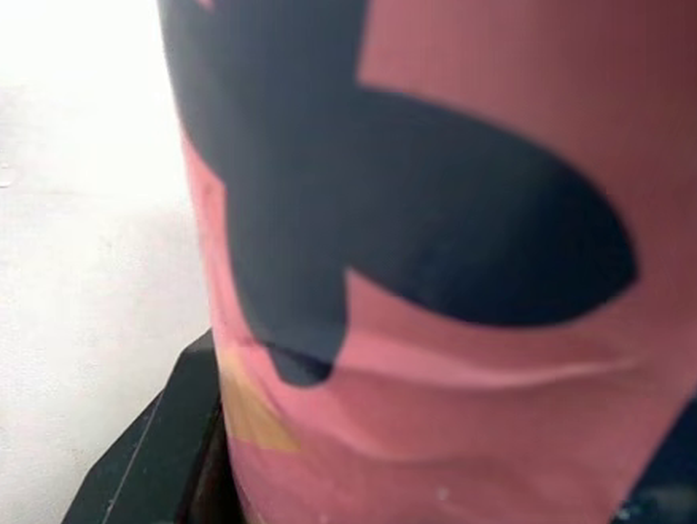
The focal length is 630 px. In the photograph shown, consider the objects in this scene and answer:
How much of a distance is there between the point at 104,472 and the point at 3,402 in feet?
0.144

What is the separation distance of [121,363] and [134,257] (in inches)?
1.04

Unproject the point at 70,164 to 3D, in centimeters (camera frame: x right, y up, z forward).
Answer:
(-6.1, 2.2, 14.5)

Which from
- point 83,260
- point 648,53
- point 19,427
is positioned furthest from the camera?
point 83,260

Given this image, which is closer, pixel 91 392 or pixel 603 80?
pixel 603 80

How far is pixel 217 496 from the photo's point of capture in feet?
0.214

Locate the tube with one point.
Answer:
(530, 207)

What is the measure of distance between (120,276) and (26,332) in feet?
0.061

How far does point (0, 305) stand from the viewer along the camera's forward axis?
11.5 centimetres

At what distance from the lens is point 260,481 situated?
0.062 meters

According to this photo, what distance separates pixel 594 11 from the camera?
4.2 cm

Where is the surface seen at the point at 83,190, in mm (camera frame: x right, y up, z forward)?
(-56, 15, 139)

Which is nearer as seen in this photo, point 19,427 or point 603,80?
point 603,80

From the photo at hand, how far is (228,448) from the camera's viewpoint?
6.8cm

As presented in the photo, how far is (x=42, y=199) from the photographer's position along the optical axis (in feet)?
0.446

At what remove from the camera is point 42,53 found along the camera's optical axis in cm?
18.0

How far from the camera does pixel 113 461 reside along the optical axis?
0.219ft

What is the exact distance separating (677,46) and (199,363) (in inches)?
2.41
